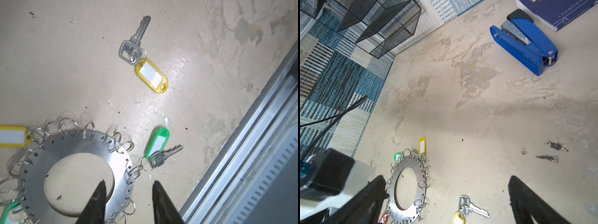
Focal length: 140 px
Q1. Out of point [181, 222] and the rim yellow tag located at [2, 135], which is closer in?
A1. Point [181, 222].

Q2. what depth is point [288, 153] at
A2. 0.293 metres.

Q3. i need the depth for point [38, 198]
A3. 0.157 metres.

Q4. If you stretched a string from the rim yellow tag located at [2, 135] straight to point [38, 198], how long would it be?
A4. 0.084 metres.

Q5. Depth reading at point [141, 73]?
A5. 0.164 metres.

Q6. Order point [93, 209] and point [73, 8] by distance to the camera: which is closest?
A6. Point [93, 209].

